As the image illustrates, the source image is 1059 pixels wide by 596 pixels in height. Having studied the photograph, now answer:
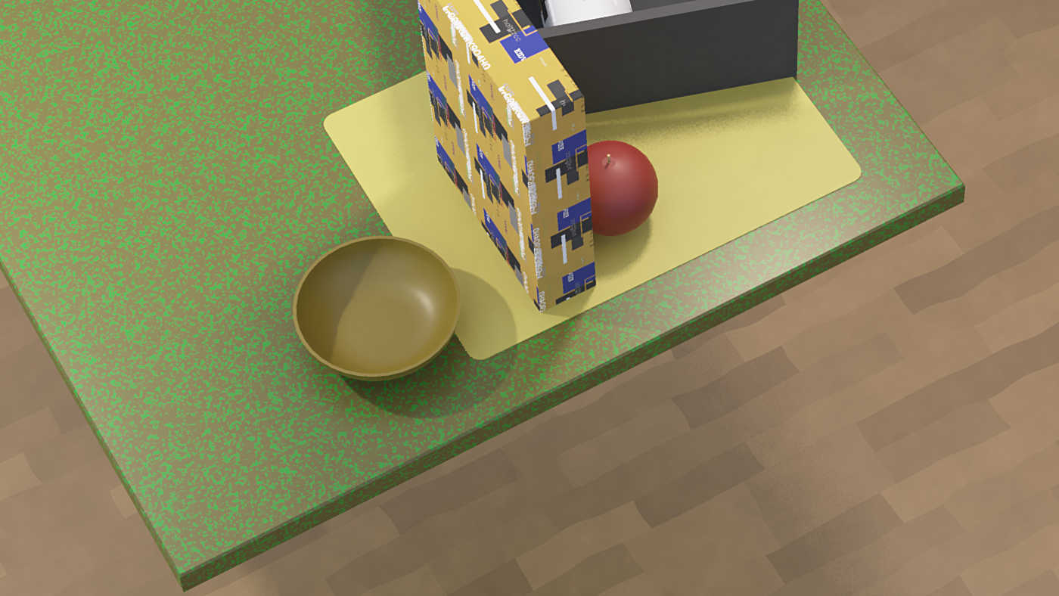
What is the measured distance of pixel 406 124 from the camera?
2.98 meters

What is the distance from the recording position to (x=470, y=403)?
282.0 centimetres

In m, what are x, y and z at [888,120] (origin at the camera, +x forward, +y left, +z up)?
(2.960, -0.319, 0.158)

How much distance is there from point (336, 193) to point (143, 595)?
768 mm

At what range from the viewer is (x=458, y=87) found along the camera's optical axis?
2777mm

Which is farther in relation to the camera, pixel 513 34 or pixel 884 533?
pixel 884 533

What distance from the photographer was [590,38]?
9.483ft

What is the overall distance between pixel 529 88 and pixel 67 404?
1.19 meters

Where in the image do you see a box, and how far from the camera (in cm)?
(513, 141), 269.0 cm

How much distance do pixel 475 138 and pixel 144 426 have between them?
14.65 inches

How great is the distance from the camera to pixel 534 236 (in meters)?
2.77

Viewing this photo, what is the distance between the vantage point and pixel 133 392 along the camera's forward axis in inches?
111.98

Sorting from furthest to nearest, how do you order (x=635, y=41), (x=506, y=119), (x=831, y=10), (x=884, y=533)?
(x=831, y=10), (x=884, y=533), (x=635, y=41), (x=506, y=119)

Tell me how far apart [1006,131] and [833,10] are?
0.26 meters

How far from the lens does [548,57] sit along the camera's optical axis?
2674 mm

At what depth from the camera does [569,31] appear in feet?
9.45

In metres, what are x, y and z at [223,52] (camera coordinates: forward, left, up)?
(3.042, 0.279, 0.224)

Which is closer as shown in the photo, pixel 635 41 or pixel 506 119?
pixel 506 119
